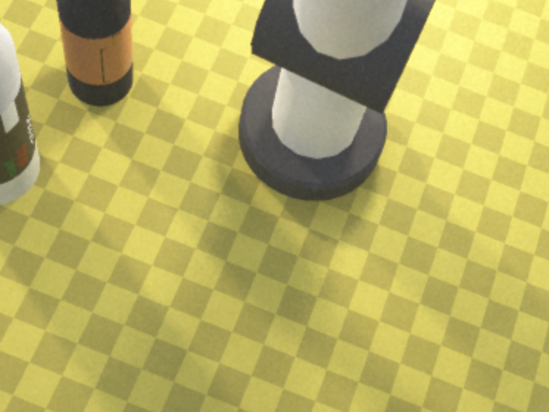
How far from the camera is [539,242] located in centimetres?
93.1

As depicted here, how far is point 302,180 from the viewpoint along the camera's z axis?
2.922ft

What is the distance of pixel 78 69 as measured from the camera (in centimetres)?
88.3

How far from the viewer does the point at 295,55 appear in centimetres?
74.6

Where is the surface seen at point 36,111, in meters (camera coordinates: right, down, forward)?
(-0.217, -0.087, 0.928)

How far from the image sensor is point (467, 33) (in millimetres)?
1014

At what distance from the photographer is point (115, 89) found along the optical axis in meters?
0.916

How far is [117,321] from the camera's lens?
2.821ft

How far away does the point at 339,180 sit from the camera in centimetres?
89.5

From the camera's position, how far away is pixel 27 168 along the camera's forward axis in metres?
0.864

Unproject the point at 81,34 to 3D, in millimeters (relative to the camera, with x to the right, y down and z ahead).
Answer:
(-157, -140, 827)

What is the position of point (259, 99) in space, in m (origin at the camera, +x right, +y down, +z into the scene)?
(-0.013, -0.097, 0.918)
